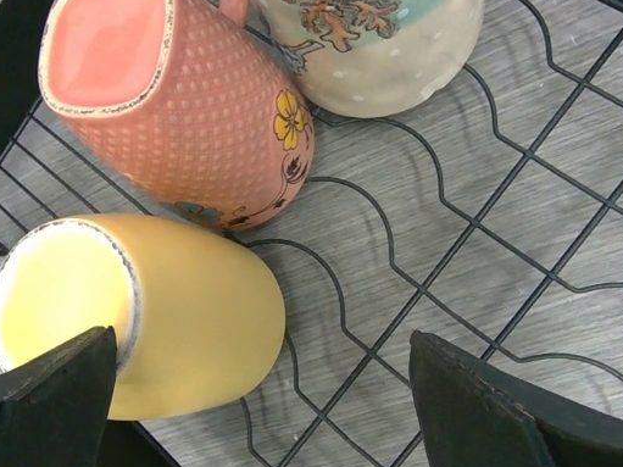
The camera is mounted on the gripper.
The sideways direction that takes the gripper toward the yellow cup is left.
the yellow cup is the destination; in depth from the camera, the dish rack at (366, 289) goes closer
If the robot picked up the yellow cup, it would carry it to the dish rack at (366, 289) by moving it to the right in the frame.
